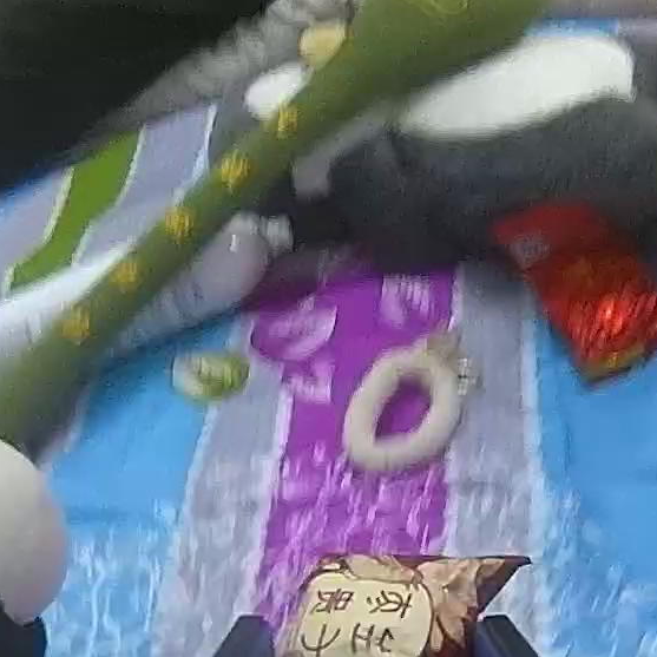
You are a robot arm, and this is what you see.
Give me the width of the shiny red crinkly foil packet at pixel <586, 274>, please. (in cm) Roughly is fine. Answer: 5
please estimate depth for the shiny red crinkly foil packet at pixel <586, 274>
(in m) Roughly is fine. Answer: 0.42
